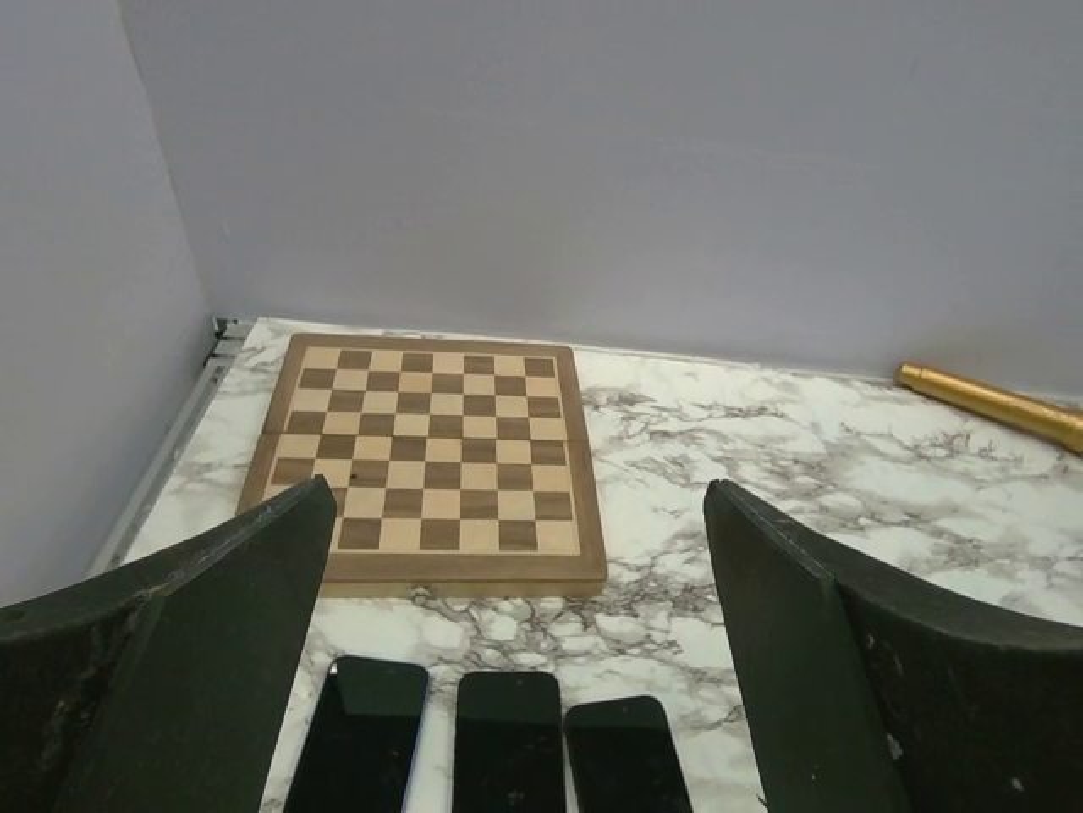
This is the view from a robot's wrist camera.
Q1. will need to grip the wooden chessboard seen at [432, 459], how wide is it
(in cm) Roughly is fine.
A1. I'd say 29 cm.

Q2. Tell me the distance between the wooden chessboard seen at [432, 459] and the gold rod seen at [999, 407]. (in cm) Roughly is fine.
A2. approx 62 cm

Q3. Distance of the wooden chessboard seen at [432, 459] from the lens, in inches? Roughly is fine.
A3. It's 23 in away.

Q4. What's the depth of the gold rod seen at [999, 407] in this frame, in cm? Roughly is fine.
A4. 73 cm from the camera.

